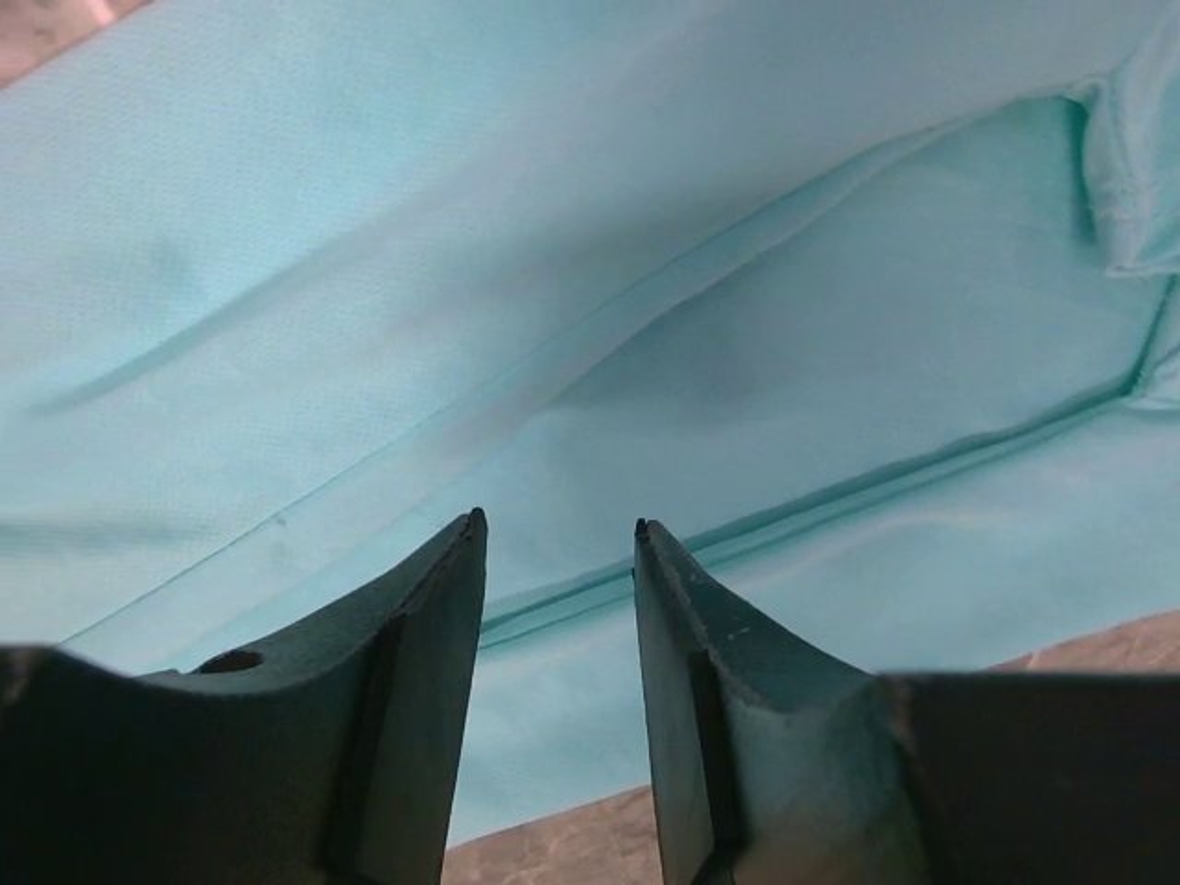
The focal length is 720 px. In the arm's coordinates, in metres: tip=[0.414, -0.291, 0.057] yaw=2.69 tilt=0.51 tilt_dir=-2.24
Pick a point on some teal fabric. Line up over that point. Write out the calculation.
Teal fabric: pixel (797, 281)
Where the gripper would land: (547, 455)
Offset right in the image ~ 0.062 m
Offset up in the image ~ 0.044 m
Image right, in the arm's axes = (cos(yaw), sin(yaw)) = (cos(2.69), sin(2.69)) = (-0.900, 0.436)
Image up, in the arm's axes = (-sin(yaw), cos(yaw)) = (-0.436, -0.900)
Move = offset right * image right + offset up * image up = 0.062 * (-0.900, 0.436) + 0.044 * (-0.436, -0.900) = (-0.075, -0.013) m
Goal = tip + move = (0.414, -0.291) + (-0.075, -0.013) = (0.339, -0.304) m
Length of the move = sqrt((-0.075)**2 + (-0.013)**2) = 0.076 m
Lined up before the move (within 0.02 m)? 0.076 >= 0.02, so no
